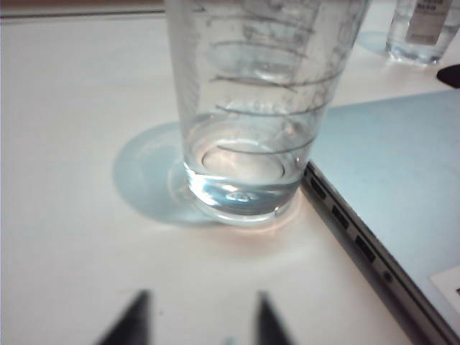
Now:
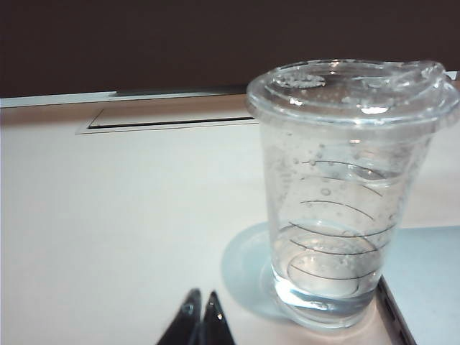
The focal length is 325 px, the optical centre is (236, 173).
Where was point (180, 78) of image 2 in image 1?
out of view
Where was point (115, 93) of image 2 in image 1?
out of view
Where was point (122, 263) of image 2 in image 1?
out of view
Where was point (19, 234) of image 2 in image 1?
out of view
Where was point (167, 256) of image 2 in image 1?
[30, 178]
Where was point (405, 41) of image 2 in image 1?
out of view
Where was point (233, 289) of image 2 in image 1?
[135, 201]
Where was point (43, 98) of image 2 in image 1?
out of view
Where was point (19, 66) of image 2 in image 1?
out of view
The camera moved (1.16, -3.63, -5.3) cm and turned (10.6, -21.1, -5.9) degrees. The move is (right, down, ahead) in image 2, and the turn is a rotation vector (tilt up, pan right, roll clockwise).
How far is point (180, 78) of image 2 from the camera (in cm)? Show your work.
In image 1: out of view, so can't triangulate
Estimated depth ~ 59.9 cm
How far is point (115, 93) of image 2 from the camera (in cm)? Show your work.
In image 1: out of view, so can't triangulate
Estimated depth ~ 63.3 cm
